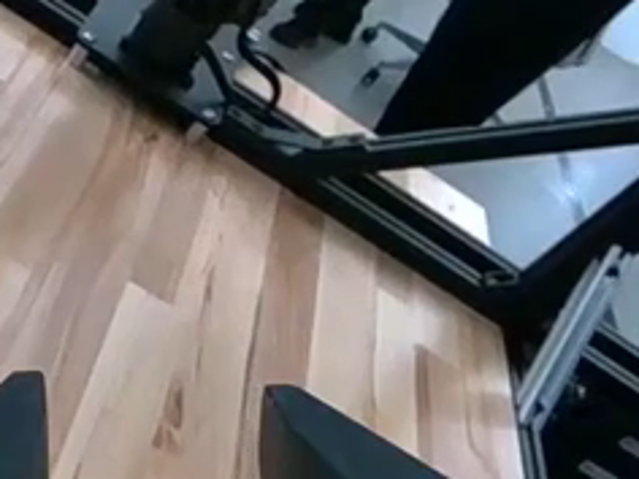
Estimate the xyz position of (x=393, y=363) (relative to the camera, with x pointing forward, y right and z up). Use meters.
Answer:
(0.652, 0.049, -0.089)

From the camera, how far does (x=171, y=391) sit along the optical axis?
1.588 ft

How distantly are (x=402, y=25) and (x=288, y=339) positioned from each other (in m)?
3.306

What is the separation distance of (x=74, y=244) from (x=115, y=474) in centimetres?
15.5

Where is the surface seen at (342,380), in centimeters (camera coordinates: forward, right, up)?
(59.5, 1.2, -9.3)

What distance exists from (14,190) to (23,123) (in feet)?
0.233

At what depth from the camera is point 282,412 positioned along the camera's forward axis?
0.100 m

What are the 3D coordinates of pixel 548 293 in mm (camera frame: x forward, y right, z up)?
(779, 179, -46)

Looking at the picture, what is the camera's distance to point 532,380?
28.92 inches

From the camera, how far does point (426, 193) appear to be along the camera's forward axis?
0.887m

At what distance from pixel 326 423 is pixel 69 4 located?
0.668 metres

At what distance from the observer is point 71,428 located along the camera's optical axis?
41.9 centimetres

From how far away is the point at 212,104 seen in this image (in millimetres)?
698

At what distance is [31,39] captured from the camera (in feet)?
2.098

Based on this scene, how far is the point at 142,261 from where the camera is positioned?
546 mm

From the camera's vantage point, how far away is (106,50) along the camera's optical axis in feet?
2.158
